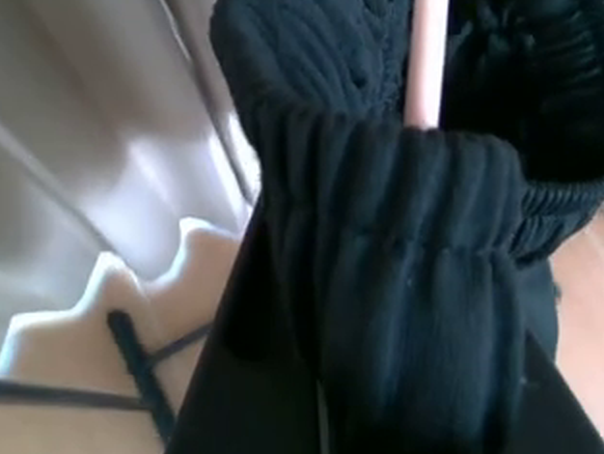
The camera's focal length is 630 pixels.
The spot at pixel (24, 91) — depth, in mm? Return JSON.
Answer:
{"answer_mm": 678}
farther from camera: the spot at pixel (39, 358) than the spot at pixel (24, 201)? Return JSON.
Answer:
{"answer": true}
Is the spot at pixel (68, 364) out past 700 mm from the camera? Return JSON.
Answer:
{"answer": true}
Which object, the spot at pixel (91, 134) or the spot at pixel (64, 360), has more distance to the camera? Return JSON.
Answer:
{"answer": "spot at pixel (64, 360)"}
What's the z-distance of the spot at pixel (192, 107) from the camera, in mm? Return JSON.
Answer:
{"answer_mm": 872}
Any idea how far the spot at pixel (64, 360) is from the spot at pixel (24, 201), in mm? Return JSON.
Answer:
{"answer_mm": 503}
